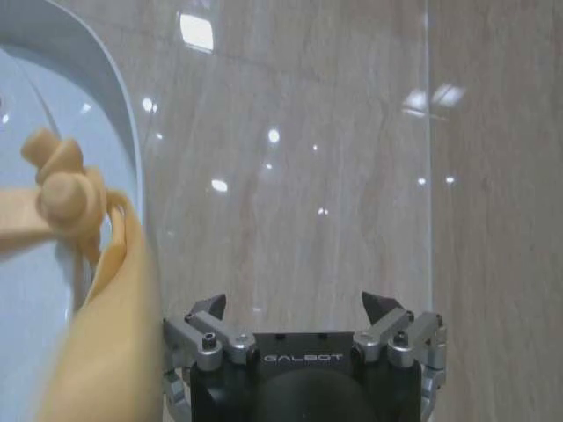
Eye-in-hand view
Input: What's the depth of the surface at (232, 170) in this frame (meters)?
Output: 0.616 meters from the camera.
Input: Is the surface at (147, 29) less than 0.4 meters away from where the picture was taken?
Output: No.
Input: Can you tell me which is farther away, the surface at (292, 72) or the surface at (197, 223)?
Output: The surface at (292, 72) sits farther back.
